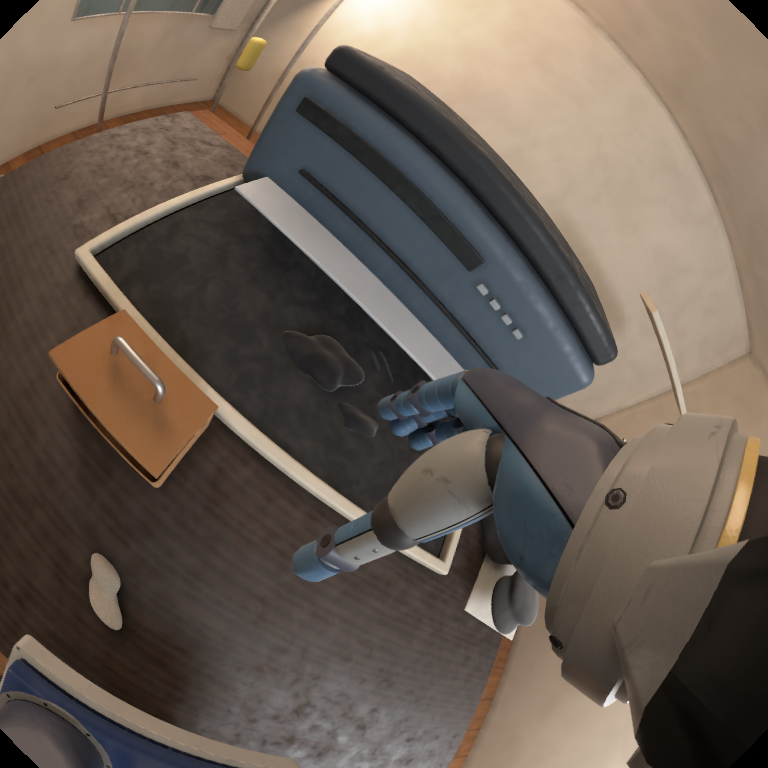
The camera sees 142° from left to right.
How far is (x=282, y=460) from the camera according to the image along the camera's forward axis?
539 mm

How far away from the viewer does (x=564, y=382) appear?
779mm

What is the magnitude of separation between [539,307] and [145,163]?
116.6 centimetres

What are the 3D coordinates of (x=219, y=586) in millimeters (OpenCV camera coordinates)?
(-283, 348, 402)

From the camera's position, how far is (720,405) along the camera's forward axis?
5.004 ft

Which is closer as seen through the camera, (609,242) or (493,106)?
(493,106)

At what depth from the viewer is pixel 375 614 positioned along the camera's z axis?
21.68 inches

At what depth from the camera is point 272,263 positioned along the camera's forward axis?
700 mm

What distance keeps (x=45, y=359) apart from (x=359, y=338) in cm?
72.7

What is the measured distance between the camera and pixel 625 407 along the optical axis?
2.486m

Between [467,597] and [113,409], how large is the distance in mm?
926

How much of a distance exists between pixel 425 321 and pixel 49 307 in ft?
2.999

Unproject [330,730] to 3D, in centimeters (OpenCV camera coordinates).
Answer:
(-11.4, 73.6, 35.4)

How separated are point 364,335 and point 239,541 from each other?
1.876ft

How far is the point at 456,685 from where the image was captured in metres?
0.568

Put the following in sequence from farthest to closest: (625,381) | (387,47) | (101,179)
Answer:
(625,381)
(387,47)
(101,179)

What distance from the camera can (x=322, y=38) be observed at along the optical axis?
1.265 metres

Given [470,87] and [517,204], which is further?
[470,87]

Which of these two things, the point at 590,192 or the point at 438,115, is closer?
the point at 438,115

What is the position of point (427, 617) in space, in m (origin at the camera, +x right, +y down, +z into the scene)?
(0.109, 0.584, 0.620)

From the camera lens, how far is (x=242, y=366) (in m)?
0.567

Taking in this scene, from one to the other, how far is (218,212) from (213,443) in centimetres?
58.3

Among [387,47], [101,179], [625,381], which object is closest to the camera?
[101,179]
